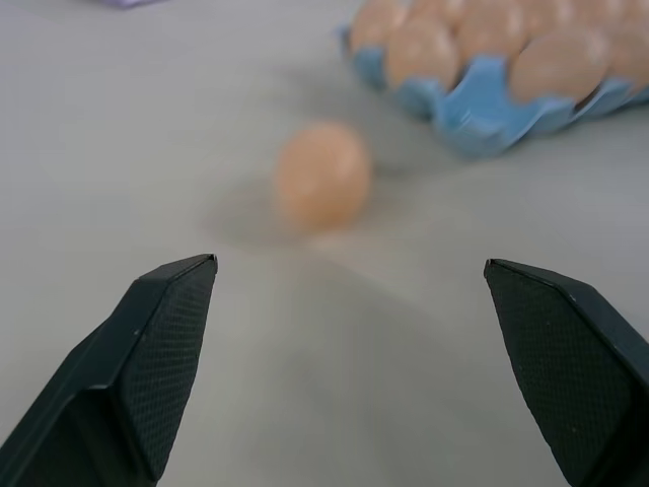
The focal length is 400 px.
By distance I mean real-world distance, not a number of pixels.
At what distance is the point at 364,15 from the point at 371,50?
0.093ft

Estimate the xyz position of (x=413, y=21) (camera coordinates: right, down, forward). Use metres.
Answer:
(0.048, -0.119, 0.210)

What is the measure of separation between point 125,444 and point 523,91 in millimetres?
236

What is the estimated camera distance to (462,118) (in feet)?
0.687

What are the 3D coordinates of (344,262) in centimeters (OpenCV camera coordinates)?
(0.8, 0.7, 15.9)

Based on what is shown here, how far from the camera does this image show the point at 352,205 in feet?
0.520

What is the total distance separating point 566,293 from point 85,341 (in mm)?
82

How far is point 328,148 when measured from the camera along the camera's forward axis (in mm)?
154

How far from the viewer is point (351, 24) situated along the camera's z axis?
243 millimetres

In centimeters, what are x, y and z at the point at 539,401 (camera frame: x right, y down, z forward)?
(4.3, 3.1, 7.8)

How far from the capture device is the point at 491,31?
0.218 meters

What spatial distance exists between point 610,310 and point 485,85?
0.173 m

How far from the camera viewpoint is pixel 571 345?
0.225ft

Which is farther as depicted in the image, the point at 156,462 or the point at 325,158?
the point at 325,158

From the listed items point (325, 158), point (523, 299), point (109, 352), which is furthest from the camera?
point (325, 158)

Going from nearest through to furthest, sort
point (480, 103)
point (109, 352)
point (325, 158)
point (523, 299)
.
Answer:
point (109, 352) < point (523, 299) < point (325, 158) < point (480, 103)

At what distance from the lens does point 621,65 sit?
20.8 centimetres

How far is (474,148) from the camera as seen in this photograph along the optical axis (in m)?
0.211

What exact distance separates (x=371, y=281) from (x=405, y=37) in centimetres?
13.7

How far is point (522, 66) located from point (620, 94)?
0.183 feet

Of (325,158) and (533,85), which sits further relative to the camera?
(533,85)

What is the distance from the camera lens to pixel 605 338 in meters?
0.062

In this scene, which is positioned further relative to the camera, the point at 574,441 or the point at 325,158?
the point at 325,158
